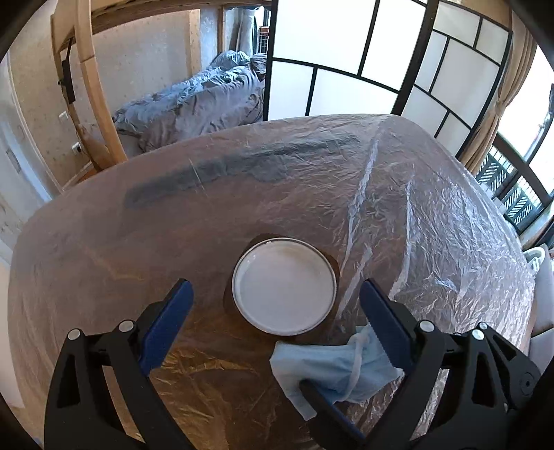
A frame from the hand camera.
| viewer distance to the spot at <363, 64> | 705 mm. |
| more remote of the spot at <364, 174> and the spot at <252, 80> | The spot at <252, 80>. |
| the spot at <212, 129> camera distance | 1111 mm. |
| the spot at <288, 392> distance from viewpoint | 80 mm. |
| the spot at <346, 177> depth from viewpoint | 189 mm. |
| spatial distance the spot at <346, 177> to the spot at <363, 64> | 931 mm. |
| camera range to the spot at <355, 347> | 95 mm. |
